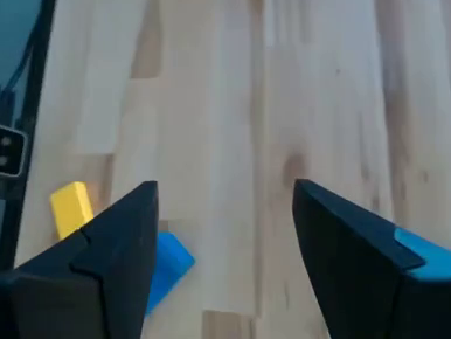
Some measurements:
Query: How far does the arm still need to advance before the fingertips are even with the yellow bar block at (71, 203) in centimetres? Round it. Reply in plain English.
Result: Projected onto the approach axis, the distance from the fingertips to the yellow bar block at (71, 203) comes to 19 centimeters.
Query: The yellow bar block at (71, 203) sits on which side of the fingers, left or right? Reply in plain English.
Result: Relative to the gripper, the yellow bar block at (71, 203) is on the left.
